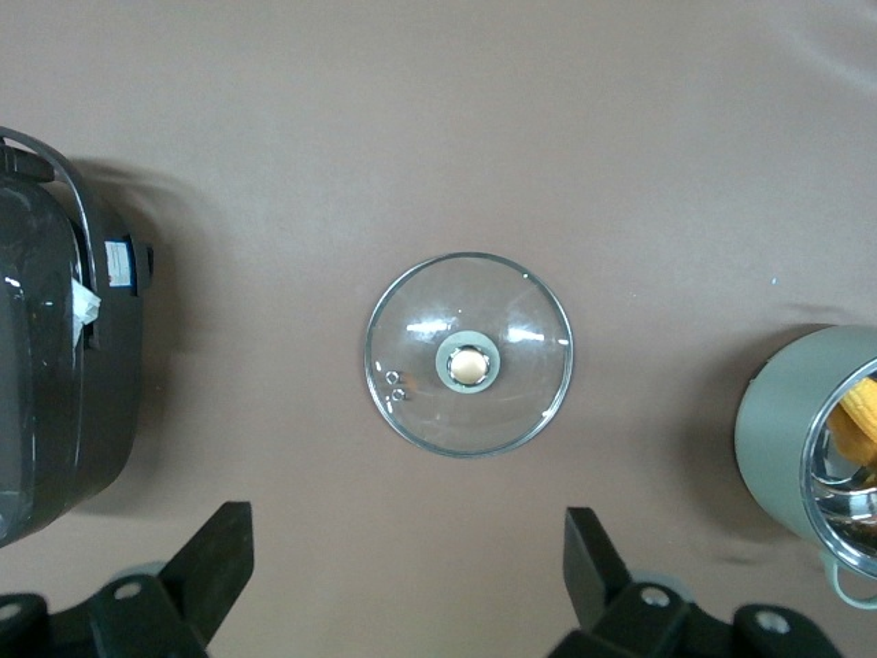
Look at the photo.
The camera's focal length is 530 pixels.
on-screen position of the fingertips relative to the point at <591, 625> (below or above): Above.
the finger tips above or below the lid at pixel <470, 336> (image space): Below.
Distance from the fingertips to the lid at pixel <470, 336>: 42 cm.
